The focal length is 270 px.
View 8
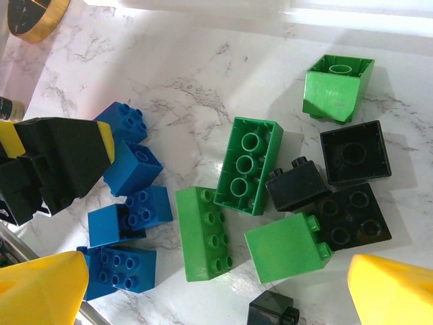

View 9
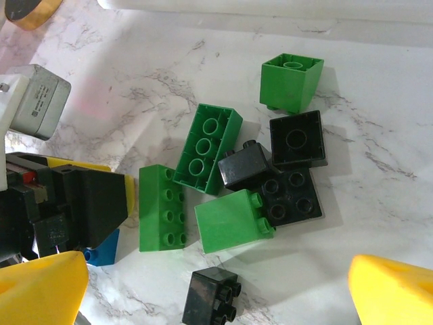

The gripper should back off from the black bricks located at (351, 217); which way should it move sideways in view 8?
left
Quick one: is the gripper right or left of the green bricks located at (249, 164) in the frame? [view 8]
left
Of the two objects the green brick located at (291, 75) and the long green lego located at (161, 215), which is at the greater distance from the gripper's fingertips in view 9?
the green brick
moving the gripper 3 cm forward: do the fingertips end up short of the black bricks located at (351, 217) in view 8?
yep
